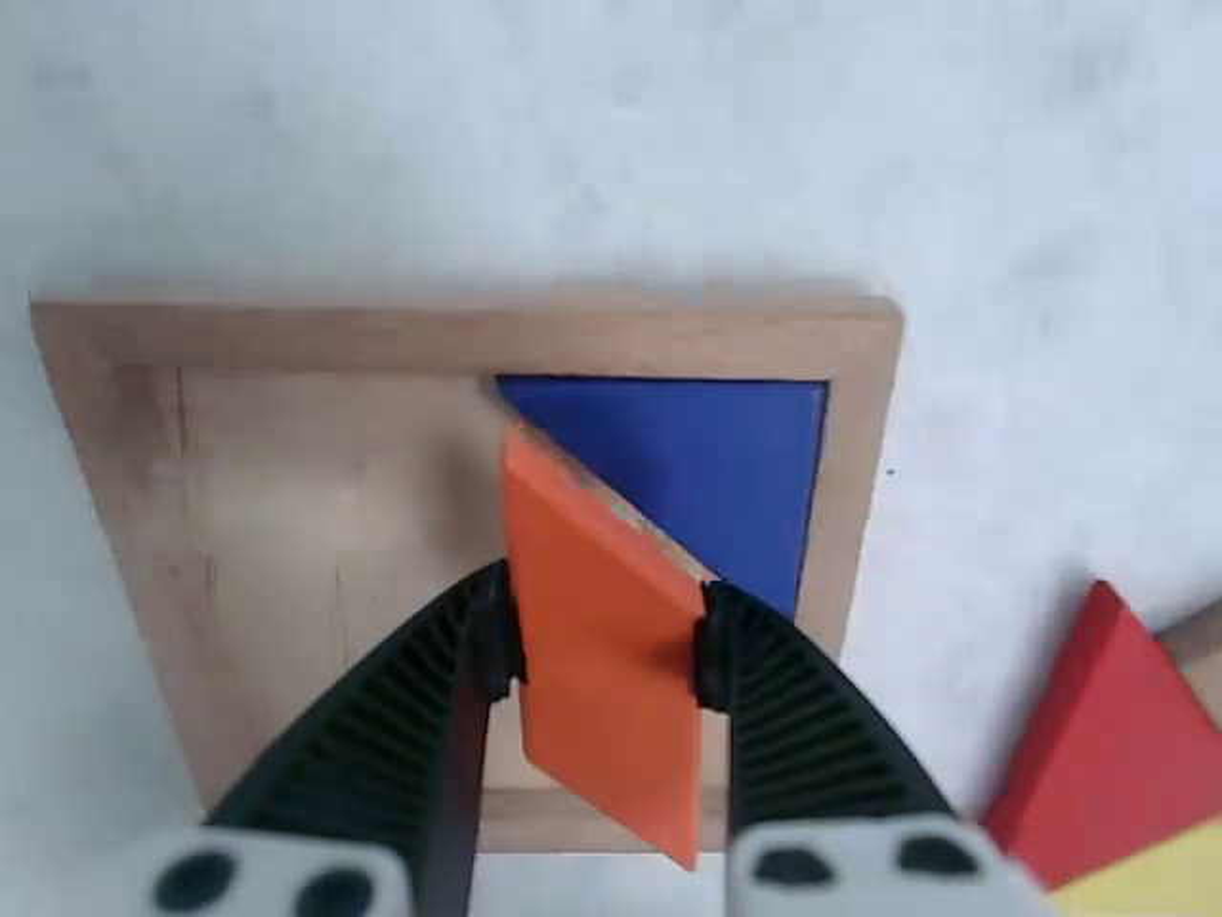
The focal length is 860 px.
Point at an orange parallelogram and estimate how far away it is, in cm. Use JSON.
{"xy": [602, 660], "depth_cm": 12.4}
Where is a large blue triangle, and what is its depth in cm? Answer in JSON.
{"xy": [707, 469], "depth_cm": 13.8}
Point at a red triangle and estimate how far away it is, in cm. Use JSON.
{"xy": [1108, 734], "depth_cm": 17.2}
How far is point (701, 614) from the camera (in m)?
0.118
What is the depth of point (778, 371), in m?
0.130
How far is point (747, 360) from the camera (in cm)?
12.8
